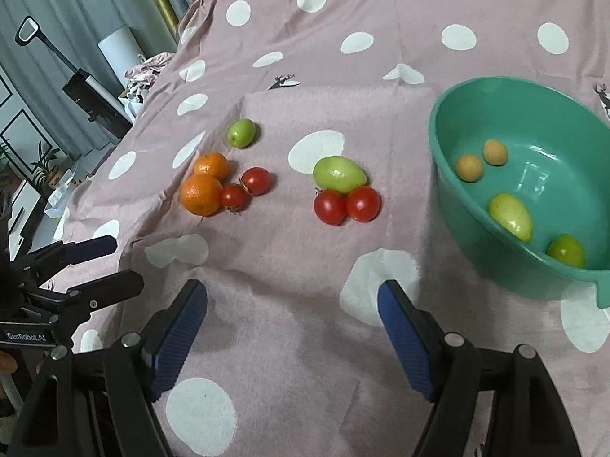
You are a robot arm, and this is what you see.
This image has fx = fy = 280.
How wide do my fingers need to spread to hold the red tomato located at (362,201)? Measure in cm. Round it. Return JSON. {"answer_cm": 3}
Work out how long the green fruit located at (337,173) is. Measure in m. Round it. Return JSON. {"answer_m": 0.05}
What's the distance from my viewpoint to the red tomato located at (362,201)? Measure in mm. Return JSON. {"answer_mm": 218}
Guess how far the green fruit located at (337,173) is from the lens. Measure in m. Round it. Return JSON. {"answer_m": 0.24}
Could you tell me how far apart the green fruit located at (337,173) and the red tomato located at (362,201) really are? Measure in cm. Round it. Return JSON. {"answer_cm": 4}
